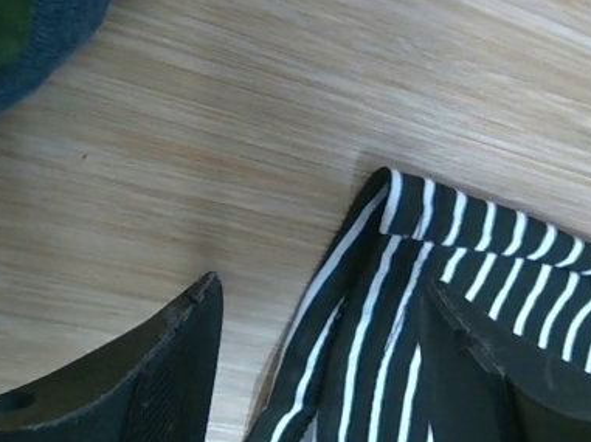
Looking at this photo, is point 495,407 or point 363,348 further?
point 363,348

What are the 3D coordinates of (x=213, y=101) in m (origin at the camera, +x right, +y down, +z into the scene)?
(-0.019, -0.027, 0.141)

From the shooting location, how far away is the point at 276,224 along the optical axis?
6.02 inches

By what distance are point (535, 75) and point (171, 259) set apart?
0.10 metres

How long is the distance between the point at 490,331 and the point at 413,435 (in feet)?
0.29

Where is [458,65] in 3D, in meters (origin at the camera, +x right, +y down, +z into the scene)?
(0.041, -0.039, 0.148)

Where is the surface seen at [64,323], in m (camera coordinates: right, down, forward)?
(-0.056, 0.025, 0.151)

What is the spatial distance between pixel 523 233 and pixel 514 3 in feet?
0.20

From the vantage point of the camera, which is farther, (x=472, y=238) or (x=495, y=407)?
(x=472, y=238)

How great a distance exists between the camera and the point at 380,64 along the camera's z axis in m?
0.14

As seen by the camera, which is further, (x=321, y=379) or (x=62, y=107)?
(x=321, y=379)

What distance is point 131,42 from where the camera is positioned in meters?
0.14

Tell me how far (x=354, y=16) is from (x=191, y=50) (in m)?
0.04

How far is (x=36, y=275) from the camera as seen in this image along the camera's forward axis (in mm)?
146

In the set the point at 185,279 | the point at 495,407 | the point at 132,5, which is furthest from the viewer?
the point at 185,279

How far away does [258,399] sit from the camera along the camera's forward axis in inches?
6.58

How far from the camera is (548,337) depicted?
179mm

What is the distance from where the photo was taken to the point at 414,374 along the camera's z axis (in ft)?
0.57

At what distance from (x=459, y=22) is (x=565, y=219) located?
0.210 feet

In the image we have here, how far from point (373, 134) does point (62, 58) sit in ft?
0.24

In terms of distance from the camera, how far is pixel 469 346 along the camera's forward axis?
9.7 cm

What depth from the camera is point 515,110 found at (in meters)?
0.15

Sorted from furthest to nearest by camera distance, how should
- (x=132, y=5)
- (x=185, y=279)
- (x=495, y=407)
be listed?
(x=185, y=279), (x=132, y=5), (x=495, y=407)
